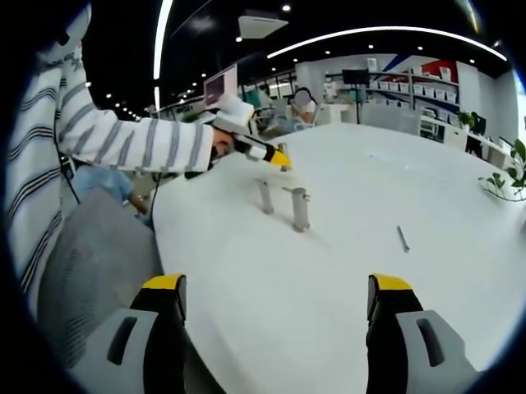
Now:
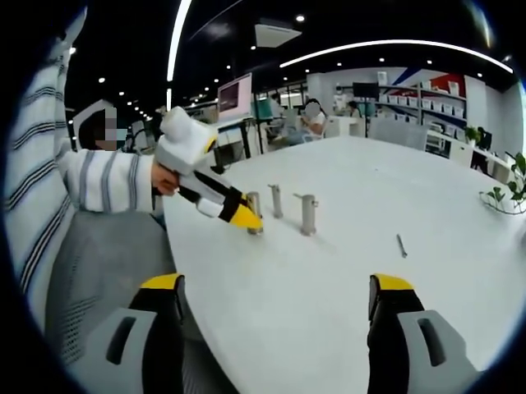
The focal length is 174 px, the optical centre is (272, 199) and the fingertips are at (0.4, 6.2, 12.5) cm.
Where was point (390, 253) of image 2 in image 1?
[391, 247]
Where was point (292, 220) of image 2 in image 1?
[283, 215]
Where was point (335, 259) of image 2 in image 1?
[331, 257]
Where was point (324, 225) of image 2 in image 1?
[317, 219]
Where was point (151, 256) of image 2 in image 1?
[140, 260]
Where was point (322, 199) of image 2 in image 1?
[314, 192]
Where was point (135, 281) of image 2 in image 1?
[128, 286]
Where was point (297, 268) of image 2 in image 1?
[291, 268]
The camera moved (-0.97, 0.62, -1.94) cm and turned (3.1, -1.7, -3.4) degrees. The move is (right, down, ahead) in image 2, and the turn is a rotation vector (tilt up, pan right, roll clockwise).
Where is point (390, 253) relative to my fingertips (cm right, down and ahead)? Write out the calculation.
Match in image 1: (391, 247)
Lens distortion: too large to triangulate
Depth ~ 20.1 cm
Right of the camera ~ 17.2 cm
Down from the camera ~ 7.8 cm
Offset = (right, down, depth) - fingertips = (17.2, 7.8, 20.1) - (0.4, 6.2, 12.5) = (16.8, 1.6, 7.6) cm
If I closed now, would that point be between the fingertips? no
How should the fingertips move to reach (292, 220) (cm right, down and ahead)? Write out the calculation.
Match in image 1: (283, 215)
Lens distortion: small
Corrected for the turn = (283, 215) rotated by (-3.1, 1.7, 3.4) degrees = (287, 225)
Parallax in x = 287 - 292 = -5 px, too small to triangulate
Depth ~ 31.0 cm
Right of the camera = (x - centre x) * depth / focal length = (292 - 272) * 31.0 / 174 = 3.6 cm
Down from the camera = (y - centre y) * depth / focal length = (220 - 199) * 31.0 / 174 = 3.7 cm
Offset = (right, down, depth) - fingertips = (3.6, 3.7, 31.0) - (0.4, 6.2, 12.5) = (3.2, -2.5, 18.5) cm
If I closed now, would that point be between the fingertips? no
